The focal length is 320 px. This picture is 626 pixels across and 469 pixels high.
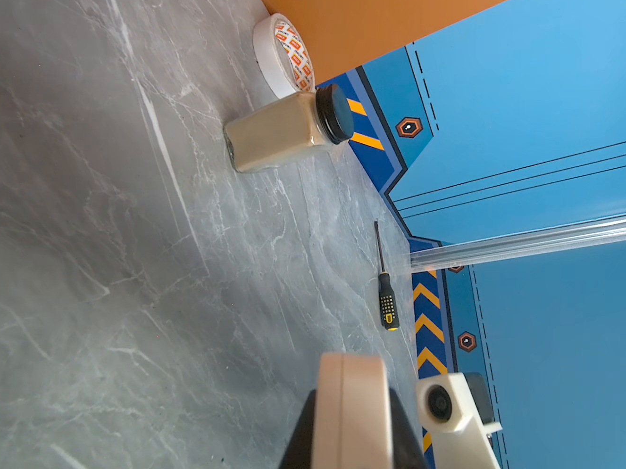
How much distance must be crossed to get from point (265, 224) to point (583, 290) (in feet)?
2.537

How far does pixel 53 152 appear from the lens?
180 mm

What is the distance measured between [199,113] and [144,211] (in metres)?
0.097

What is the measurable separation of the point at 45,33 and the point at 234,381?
0.760 feet

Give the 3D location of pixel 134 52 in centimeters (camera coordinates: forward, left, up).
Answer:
(22.9, 11.9, 11.6)

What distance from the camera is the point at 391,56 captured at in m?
0.426

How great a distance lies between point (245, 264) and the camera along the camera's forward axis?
0.285 meters

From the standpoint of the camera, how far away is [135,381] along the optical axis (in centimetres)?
19.5

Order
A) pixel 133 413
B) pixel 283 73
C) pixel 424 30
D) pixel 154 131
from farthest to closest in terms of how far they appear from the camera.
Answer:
pixel 424 30 → pixel 283 73 → pixel 154 131 → pixel 133 413

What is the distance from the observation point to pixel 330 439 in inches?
2.50

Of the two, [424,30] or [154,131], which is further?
[424,30]

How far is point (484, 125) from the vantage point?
504 millimetres

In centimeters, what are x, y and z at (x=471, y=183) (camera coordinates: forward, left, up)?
(63.0, -33.8, 10.1)

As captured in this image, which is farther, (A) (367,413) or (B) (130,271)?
(B) (130,271)

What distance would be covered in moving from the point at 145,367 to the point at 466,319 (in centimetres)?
77.7

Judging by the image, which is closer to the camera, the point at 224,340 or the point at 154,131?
the point at 154,131

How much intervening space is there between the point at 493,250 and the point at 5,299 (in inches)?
34.98

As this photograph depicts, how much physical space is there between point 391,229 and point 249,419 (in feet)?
1.744

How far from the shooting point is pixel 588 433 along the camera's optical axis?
0.573m

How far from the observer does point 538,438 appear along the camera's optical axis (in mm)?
613

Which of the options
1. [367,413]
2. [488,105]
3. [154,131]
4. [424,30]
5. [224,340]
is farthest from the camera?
[488,105]

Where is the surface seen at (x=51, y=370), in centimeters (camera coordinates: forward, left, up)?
(16.5, 11.9, -5.9)

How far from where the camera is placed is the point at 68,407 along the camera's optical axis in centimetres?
16.8
